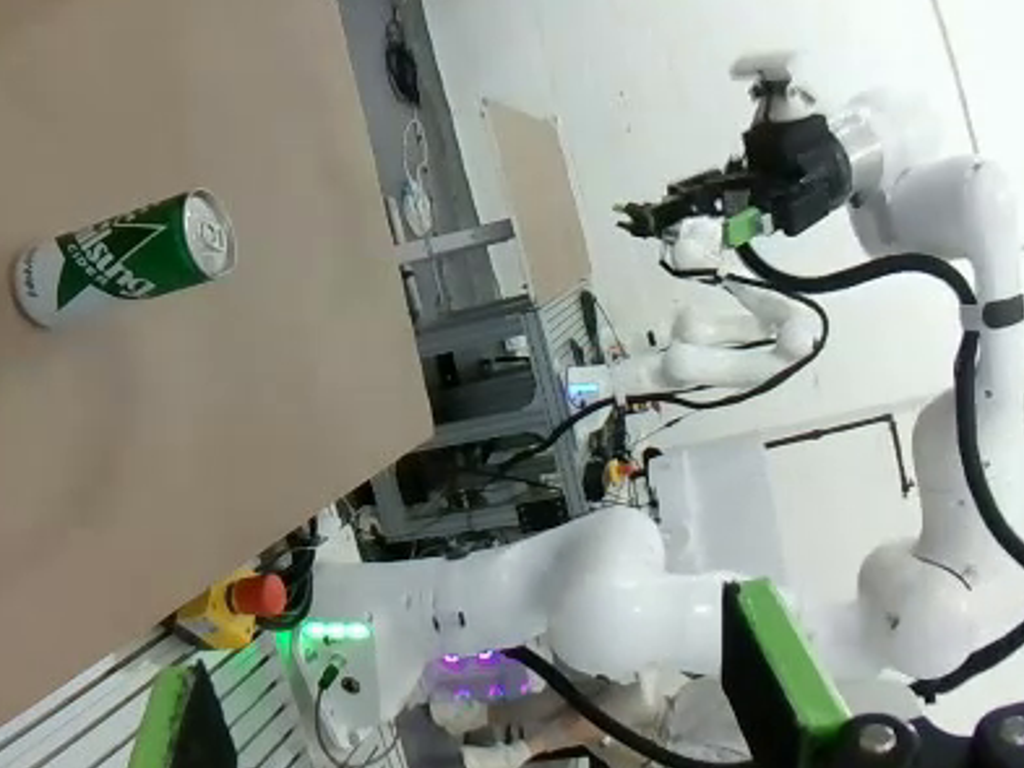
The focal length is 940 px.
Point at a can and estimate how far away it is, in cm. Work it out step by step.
Location: (173, 243)
Edge pixels: (109, 220), (135, 296)
Apparent size = sqrt((135 - 109)**2 + (296 - 220)**2) = 80 px
Physical size ~ 4.5 cm
Distance from the camera = focal length * physical size / apparent size = 940 * 4.5 / 80 = 52.9 cm
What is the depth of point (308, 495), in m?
0.829
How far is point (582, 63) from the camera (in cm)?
438.5
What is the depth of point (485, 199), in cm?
472.6
